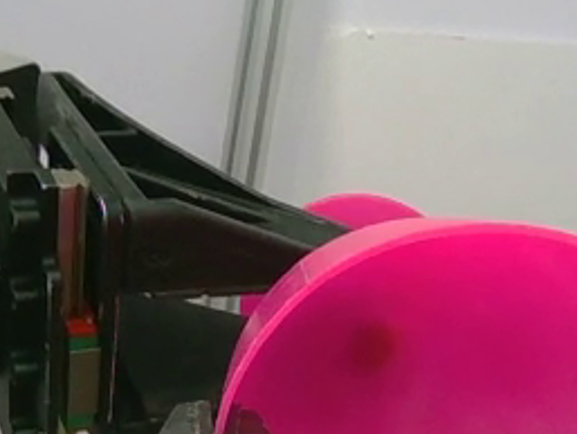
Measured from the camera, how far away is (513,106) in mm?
597

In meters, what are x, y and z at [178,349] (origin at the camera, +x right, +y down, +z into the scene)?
(-0.030, 0.036, 0.235)

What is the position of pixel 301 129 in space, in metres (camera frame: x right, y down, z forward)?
(0.010, -0.073, 0.764)

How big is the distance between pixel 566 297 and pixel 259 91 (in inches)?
25.85

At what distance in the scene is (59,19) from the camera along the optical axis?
2.250ft

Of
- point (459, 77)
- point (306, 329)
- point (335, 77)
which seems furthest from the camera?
point (335, 77)

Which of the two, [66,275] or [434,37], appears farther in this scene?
[434,37]

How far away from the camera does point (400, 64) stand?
0.679 m

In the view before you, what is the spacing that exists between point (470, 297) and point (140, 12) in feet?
2.034

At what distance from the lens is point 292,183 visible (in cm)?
76.8

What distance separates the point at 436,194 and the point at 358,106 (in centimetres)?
11.2

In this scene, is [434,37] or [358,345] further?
[434,37]

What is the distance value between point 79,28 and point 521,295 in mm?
607

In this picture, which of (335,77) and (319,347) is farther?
(335,77)

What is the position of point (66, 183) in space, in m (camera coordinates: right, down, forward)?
(-0.048, -0.007, 0.189)

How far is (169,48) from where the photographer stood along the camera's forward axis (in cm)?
74.6

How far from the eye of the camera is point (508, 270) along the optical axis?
0.142 m

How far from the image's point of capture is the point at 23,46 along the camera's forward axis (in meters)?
0.673

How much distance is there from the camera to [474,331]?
0.506 ft

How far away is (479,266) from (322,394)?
3.8cm

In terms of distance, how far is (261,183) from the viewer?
0.800 meters

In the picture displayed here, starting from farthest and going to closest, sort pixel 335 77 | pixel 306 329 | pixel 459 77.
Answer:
pixel 335 77 > pixel 459 77 > pixel 306 329

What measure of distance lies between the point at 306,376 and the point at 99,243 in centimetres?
5.8
